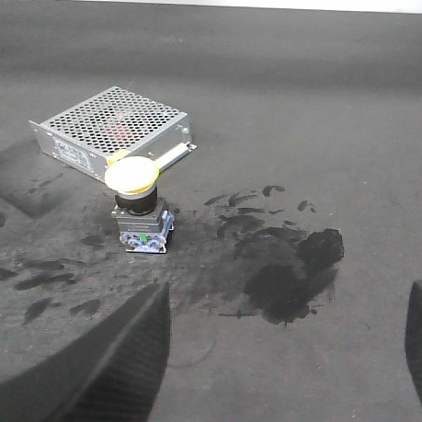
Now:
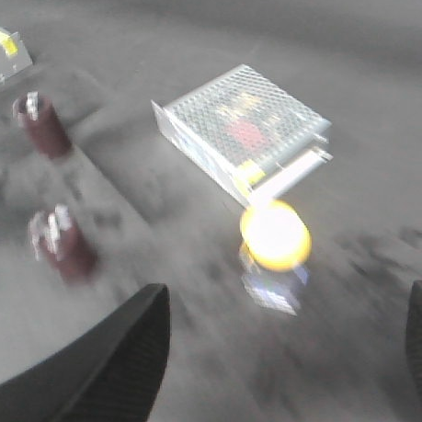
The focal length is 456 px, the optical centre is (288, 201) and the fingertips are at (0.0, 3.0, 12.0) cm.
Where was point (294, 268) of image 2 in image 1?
[160, 212]
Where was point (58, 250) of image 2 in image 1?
out of view
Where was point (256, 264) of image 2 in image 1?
[121, 207]
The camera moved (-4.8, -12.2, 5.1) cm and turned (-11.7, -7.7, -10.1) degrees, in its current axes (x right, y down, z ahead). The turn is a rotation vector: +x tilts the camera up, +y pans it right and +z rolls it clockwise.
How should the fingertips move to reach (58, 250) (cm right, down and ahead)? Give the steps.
Same point in image 1: out of view, so can't triangulate
Estimated depth ≈ 30.4 cm
Right of the camera = (x − centre x) × depth / focal length = (58 − 288) × 30.4 / 456 = -15.3 cm
Down from the camera = (y − centre y) × depth / focal length = (250 − 201) × 30.4 / 456 = 3.3 cm
Offset = (right, down, depth) − fingertips = (-15.3, 3.3, 30.4) − (0.0, 3.0, 12.0) = (-15.3, 0.3, 18.4) cm
Is that point where the fingertips would close? no
